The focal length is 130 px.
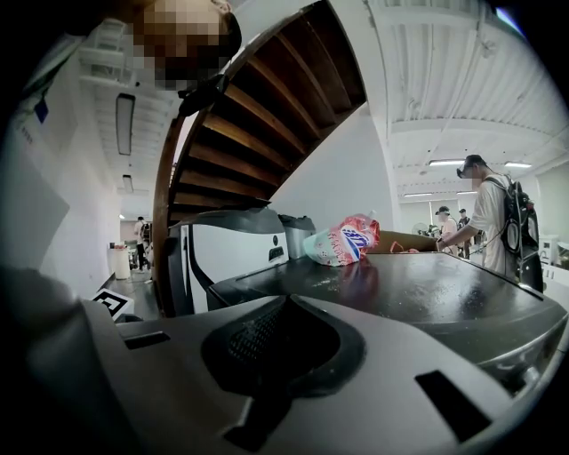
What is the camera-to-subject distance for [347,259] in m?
0.401

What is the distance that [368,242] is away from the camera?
0.431 meters

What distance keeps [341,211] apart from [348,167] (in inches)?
22.13

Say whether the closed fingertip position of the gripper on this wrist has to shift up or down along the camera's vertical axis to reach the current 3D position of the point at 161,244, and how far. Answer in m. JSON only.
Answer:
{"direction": "down", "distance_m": 0.146}

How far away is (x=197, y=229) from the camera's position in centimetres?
54.4

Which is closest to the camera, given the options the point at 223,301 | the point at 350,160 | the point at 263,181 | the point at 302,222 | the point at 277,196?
the point at 223,301

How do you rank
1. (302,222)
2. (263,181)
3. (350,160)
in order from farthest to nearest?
(263,181)
(350,160)
(302,222)

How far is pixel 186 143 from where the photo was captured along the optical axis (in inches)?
36.24

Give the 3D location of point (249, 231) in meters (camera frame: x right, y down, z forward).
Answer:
(-0.160, 0.019, 0.560)

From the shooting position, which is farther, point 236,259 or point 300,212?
point 300,212

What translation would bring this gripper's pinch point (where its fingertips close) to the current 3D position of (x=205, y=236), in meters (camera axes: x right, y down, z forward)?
(-0.340, -0.011, 0.421)

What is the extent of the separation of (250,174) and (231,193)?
1.179 ft

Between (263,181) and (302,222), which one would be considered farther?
(263,181)

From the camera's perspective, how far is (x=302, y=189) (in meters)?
1.864

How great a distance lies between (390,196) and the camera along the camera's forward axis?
132.7 centimetres

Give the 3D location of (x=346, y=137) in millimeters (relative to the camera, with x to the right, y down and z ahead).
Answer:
(777, -1184, 1513)

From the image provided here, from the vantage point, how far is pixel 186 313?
59.0cm

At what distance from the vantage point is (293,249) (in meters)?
1.212

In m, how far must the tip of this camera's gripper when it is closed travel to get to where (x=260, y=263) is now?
0.500

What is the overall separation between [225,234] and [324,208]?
56.48 inches

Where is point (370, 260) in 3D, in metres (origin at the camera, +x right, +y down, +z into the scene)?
(0.293, 0.120, 0.429)

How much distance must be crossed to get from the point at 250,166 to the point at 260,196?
576 millimetres

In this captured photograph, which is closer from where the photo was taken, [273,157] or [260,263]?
[260,263]

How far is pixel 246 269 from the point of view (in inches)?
21.00

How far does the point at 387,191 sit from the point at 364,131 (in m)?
0.852

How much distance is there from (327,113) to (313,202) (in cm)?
115.7

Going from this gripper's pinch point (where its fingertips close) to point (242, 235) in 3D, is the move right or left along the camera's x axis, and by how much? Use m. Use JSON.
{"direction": "left", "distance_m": 0.176}
